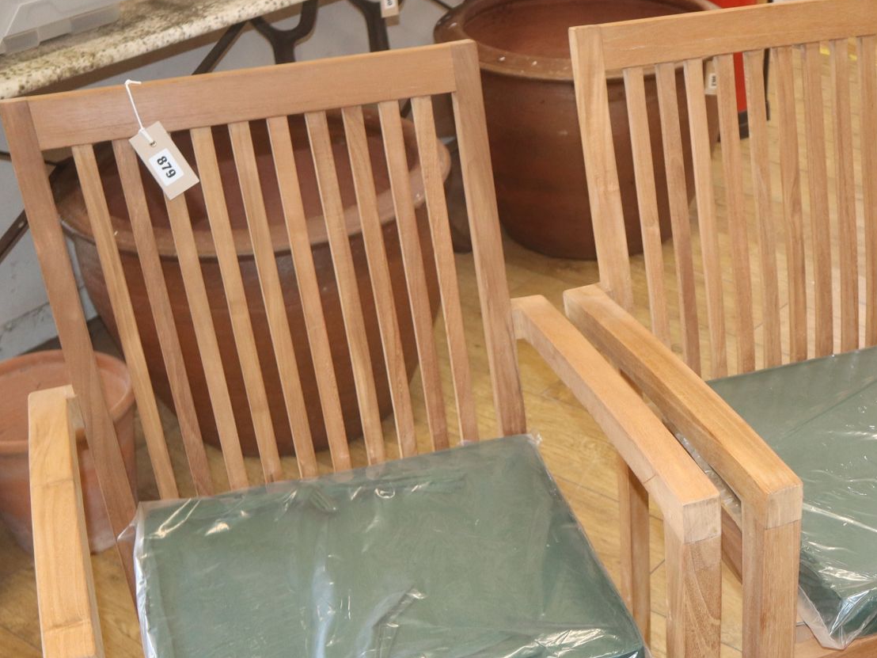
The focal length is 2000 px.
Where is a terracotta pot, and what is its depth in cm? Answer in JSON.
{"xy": [253, 281], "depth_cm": 286.6}
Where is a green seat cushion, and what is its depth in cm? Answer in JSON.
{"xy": [370, 618], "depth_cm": 205.2}
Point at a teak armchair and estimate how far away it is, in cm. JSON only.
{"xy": [339, 502], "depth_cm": 221.4}
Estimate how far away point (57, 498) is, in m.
1.925
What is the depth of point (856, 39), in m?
2.448
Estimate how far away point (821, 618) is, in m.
2.132
